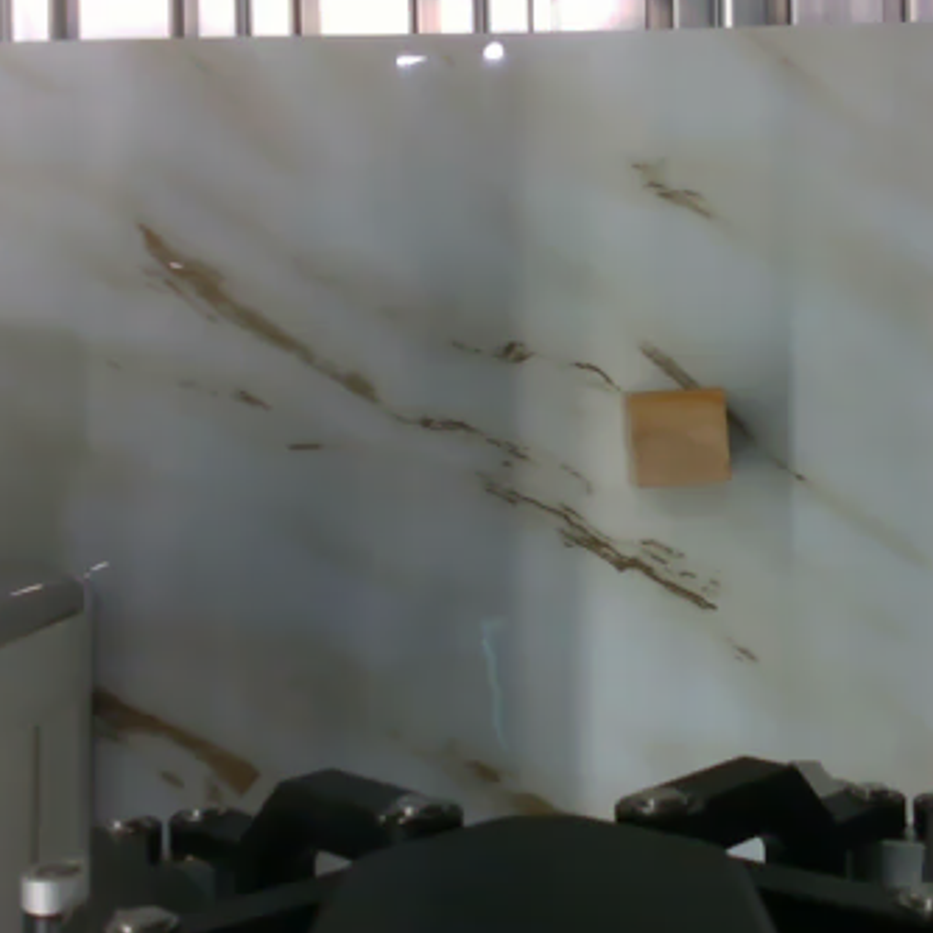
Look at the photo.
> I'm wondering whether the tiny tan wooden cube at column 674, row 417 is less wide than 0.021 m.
No.
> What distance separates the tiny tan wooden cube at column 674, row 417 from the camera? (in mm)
Approx. 398 mm.
